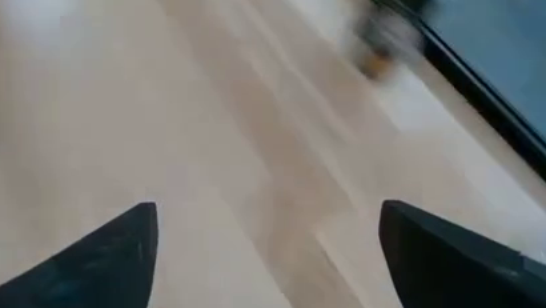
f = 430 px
- What distance is the spot at x=308, y=248 from the camera at (centimeters)?
= 33.7
- What's the distance to the spot at x=334, y=211 from the camera position (centimeters)?
= 36.0
- distance the spot at x=334, y=211 and the spot at x=514, y=10
In centimeters, please.
= 228.3
